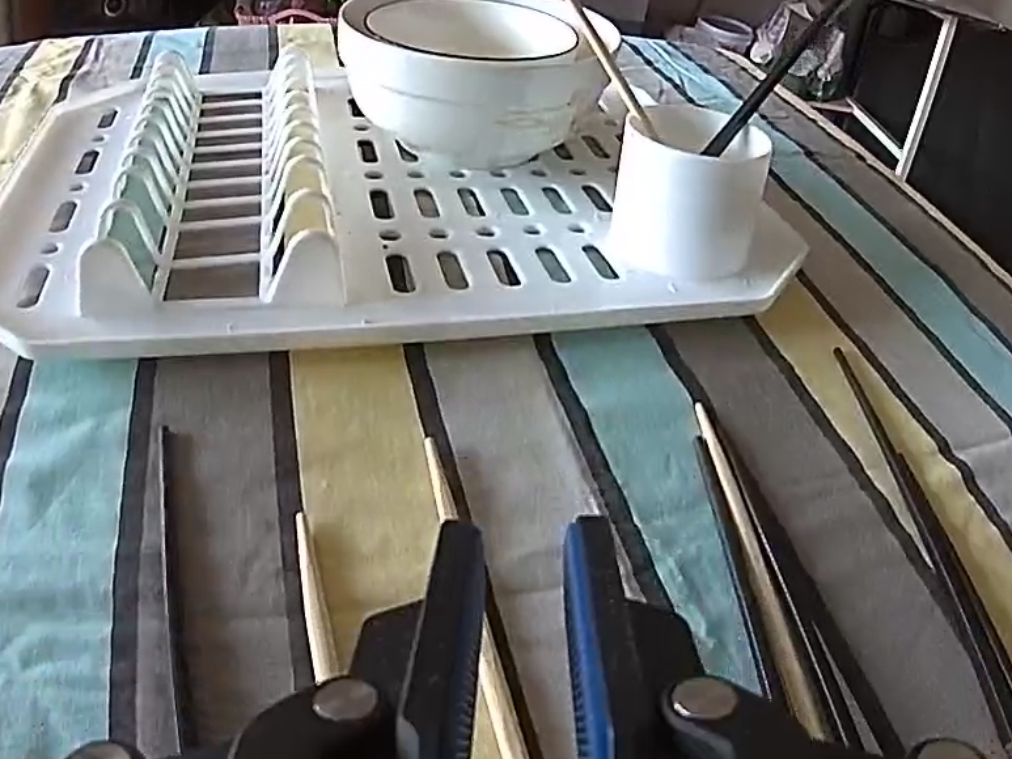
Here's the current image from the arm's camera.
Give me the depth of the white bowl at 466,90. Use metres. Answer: 0.363 metres from the camera.
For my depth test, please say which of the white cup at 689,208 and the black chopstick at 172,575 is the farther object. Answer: The farther one is the white cup.
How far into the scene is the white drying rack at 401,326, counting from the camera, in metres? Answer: About 0.290 metres from the camera.
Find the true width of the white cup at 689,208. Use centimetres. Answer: Close to 6.5 centimetres.
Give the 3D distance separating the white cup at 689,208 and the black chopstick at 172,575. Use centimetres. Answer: About 24.3 centimetres, straight-line.
